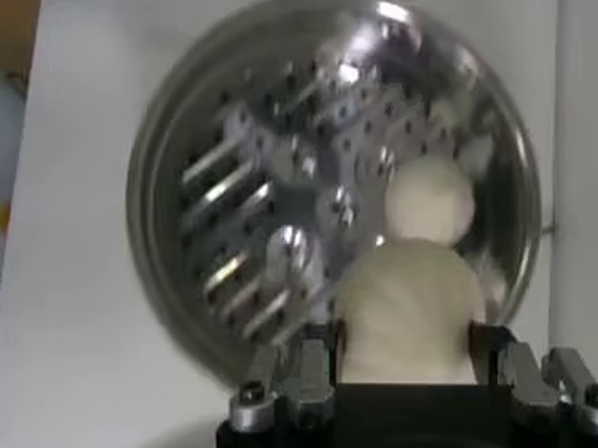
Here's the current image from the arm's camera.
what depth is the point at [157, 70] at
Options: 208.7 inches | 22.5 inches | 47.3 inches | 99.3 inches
22.5 inches
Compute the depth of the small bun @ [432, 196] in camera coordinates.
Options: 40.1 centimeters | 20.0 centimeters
40.1 centimeters
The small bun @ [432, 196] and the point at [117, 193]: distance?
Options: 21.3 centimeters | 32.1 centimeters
32.1 centimeters
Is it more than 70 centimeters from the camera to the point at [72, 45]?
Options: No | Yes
No
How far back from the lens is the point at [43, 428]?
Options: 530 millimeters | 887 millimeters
530 millimeters
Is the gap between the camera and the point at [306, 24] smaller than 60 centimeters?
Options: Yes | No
Yes
